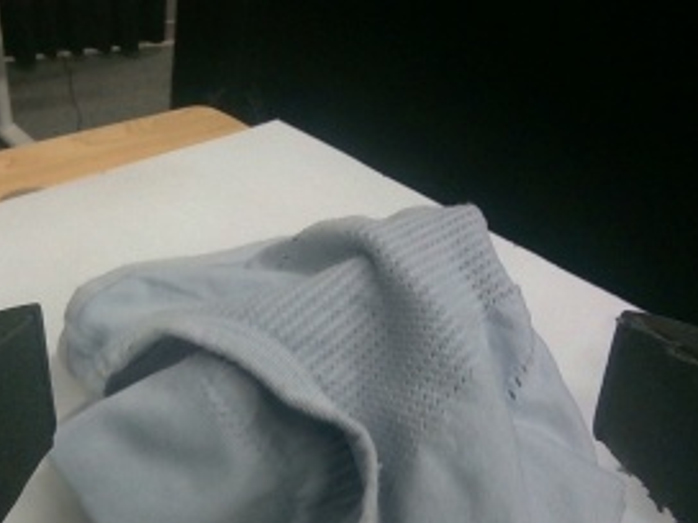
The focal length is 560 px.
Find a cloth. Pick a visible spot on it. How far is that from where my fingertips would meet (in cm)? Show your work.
Where the fingertips would meet: at (323, 341), depth ≈ 11.2 cm
Cloth: at (370, 385), depth ≈ 18.1 cm
Ahead = object depth - fingertip depth = 18.1 - 11.2 = 6.9 cm
Right of the fingertips ≈ 2.2 cm
Down from the fingertips ≈ 1.8 cm
Distance = sqrt(ahead^2 + right^2 + down^2) = sqrt(6.9^2 + 2.2^2 + 1.8^2) = 7.5 cm
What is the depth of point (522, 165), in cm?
77.7
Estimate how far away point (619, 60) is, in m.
0.644
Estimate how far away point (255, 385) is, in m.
0.181
